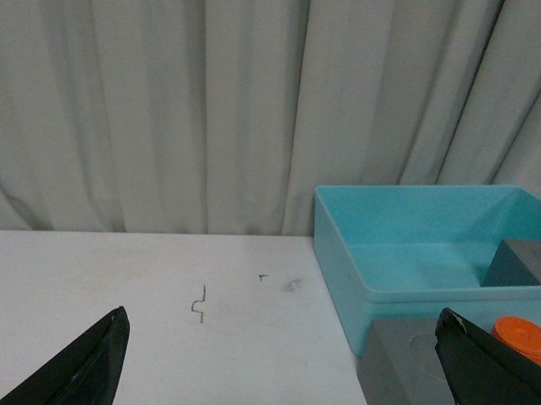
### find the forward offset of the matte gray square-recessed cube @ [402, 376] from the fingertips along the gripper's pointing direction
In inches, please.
About 4.7 inches along the axis.

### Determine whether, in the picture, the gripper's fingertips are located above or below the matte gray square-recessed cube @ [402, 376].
In the picture, the gripper's fingertips are above the matte gray square-recessed cube @ [402, 376].

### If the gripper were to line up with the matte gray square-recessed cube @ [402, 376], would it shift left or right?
Looks like right.

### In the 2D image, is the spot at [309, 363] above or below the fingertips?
The spot at [309, 363] appears below the fingertips in the 2D image.

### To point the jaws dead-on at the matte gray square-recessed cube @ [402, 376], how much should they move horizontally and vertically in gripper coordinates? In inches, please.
Shift 4.6 inches to the right and 6.8 inches down.

